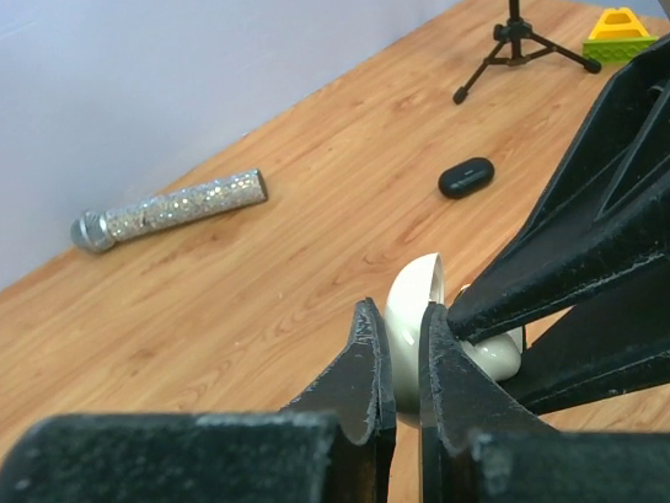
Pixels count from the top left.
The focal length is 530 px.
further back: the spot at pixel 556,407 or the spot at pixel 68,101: The spot at pixel 68,101
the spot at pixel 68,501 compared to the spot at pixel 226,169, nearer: The spot at pixel 68,501
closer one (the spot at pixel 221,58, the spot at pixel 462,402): The spot at pixel 462,402
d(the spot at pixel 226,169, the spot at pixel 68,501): 73.2 centimetres
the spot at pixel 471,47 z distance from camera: 80.0 centimetres
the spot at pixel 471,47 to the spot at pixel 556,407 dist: 79.4 centimetres
